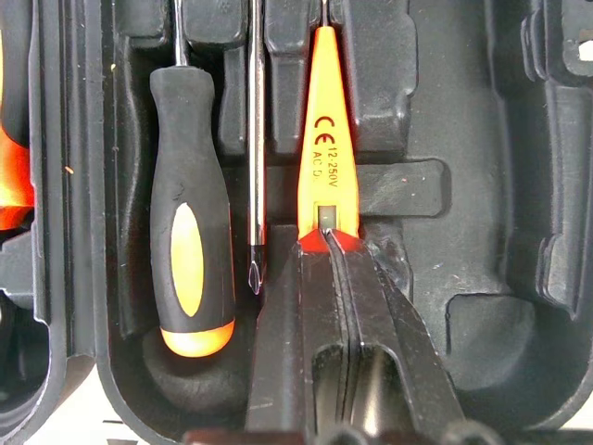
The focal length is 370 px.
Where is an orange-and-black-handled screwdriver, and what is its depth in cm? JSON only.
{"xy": [190, 251], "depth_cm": 10.2}
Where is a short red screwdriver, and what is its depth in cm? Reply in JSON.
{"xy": [324, 139], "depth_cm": 10.6}
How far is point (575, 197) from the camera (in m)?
0.104
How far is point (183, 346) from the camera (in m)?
0.104
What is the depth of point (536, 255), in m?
0.110
